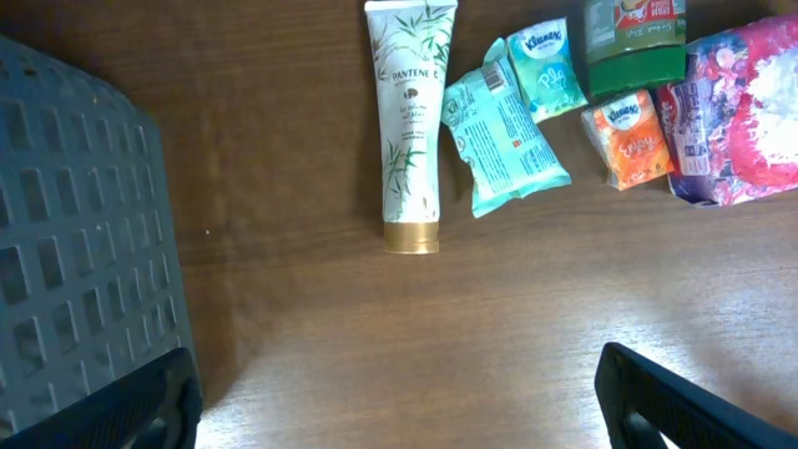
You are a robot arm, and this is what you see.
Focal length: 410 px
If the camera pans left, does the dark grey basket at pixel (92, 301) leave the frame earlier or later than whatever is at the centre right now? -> later
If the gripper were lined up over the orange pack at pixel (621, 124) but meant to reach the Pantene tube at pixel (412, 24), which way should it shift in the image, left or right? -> left
